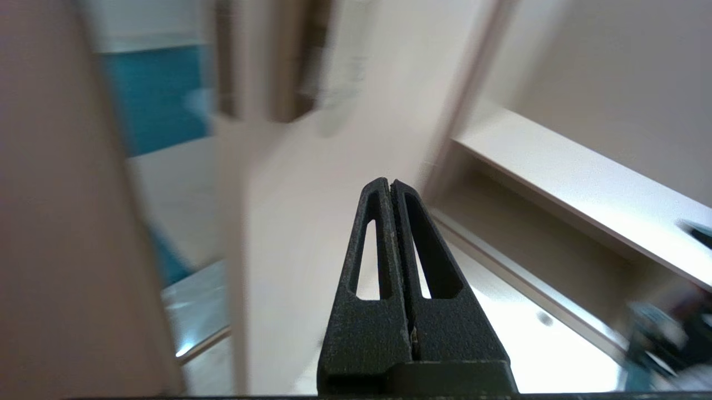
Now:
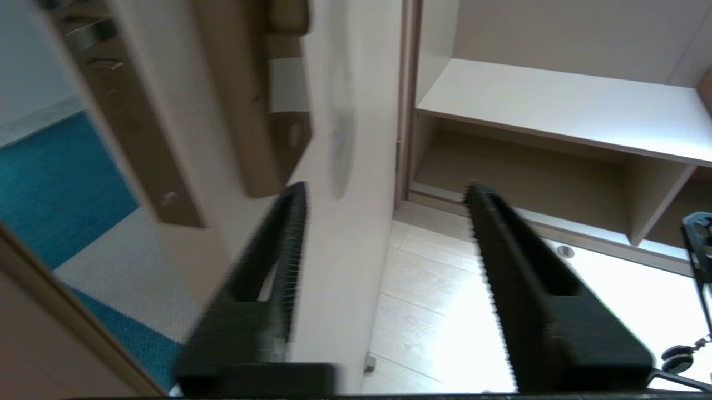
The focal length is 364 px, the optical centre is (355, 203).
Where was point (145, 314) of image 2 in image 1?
[167, 225]
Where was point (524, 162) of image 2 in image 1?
[542, 228]
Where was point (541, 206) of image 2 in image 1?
[540, 272]
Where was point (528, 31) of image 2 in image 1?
[588, 111]
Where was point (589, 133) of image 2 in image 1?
[602, 218]
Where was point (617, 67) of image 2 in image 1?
[661, 173]
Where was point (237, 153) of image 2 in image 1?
[271, 86]
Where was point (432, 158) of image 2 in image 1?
[459, 192]
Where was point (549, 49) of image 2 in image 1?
[602, 133]
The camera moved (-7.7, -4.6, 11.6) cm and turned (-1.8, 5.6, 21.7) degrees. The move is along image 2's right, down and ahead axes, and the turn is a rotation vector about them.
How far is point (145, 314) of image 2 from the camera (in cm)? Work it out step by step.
In image 1: (167, 225)
Lens distortion: small
Corrected for the turn = (167, 225) rotated by (1.8, -5.6, -21.7) degrees = (142, 293)
Parallax in y = 293 - 314 = -21 px
Pixels from centre = 293 - 203 = 90 px
Depth = (focal length * move down - pixels from centre * move ahead) / parallax = (364 * (-4.6) - 90 * 11.6) / (-21) = (-1674.4 - 1044) / (-21) = -2718.4 / (-21) = 129.4 cm
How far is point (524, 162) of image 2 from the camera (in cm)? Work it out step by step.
In image 1: (542, 228)
Lens distortion: small
Corrected for the turn = (542, 228) rotated by (1.8, -5.6, -21.7) degrees = (494, 155)
Parallax in x = 494 - 524 = -30 px
Pixels from centre = 494 - 355 = 139 px
Depth = (focal length * move right - pixels from centre * move ahead) / parallax = (364 * (-7.7) - 139 * 11.6) / (-30) = (-2802.8 - 1612.4) / (-30) = -4415.2 / (-30) = 147.2 cm
